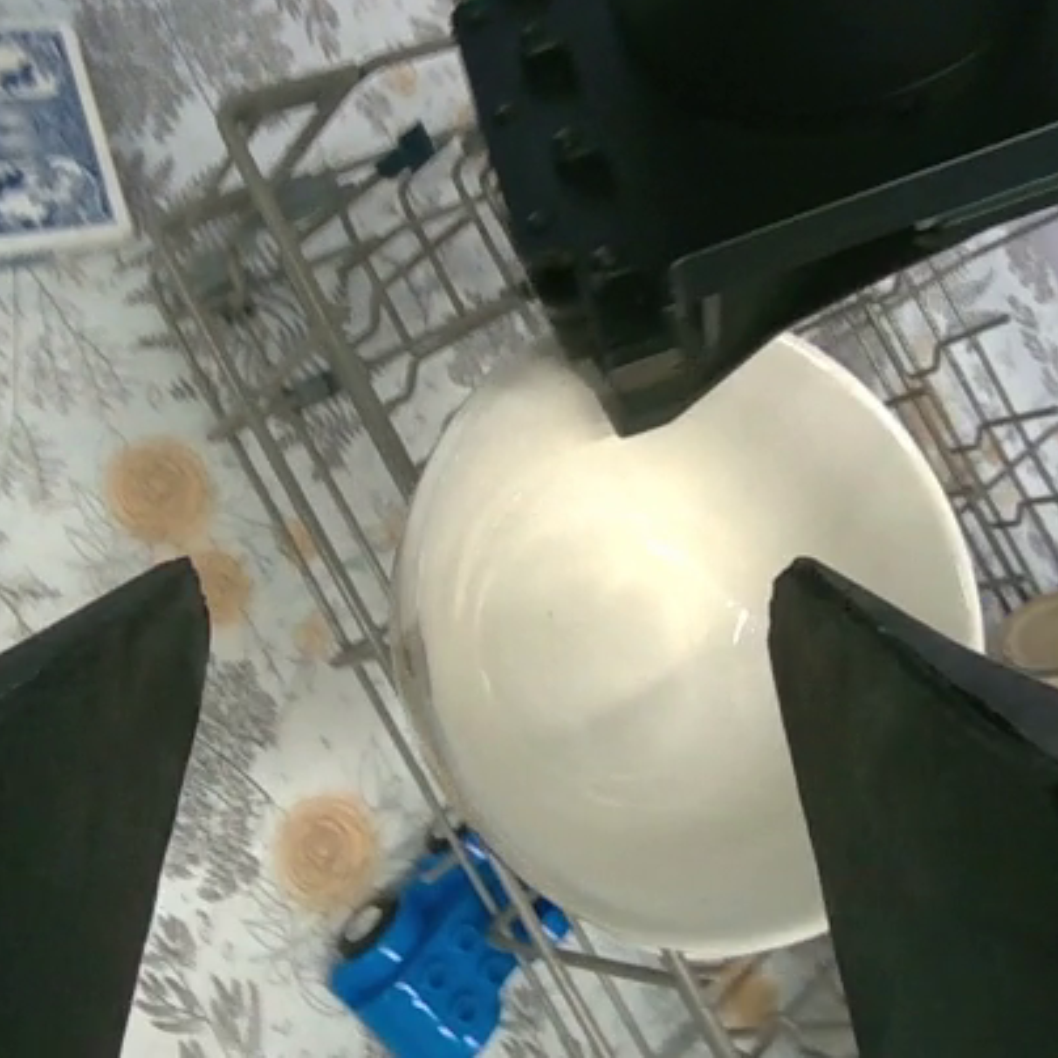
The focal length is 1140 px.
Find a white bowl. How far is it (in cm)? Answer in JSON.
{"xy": [598, 546], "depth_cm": 25.5}
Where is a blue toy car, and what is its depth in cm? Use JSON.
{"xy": [420, 972], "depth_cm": 38.4}
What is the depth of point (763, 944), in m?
0.189
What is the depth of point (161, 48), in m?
0.465
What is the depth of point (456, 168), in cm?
52.2
